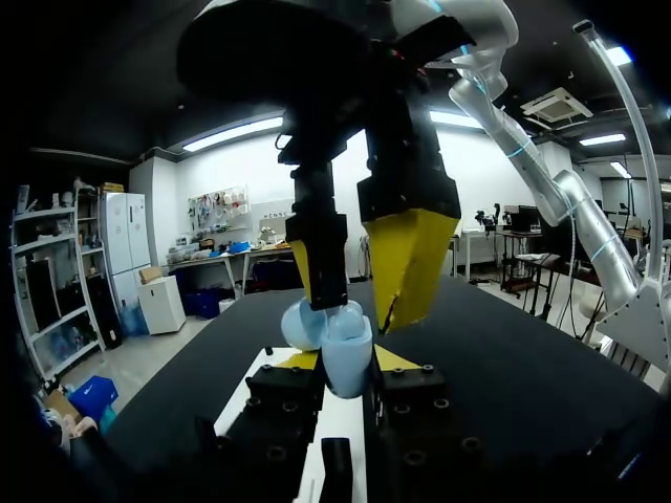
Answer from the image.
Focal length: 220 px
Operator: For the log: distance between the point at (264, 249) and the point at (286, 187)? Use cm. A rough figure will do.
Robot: 104 cm.
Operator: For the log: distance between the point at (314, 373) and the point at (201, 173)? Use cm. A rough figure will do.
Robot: 401 cm.
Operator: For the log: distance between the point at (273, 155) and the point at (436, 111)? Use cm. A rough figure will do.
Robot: 245 cm.
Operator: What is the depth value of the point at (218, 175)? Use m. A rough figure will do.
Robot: 2.87 m.
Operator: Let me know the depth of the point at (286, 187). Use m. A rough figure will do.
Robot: 2.96 m.
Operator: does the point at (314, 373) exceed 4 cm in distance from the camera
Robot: Yes.
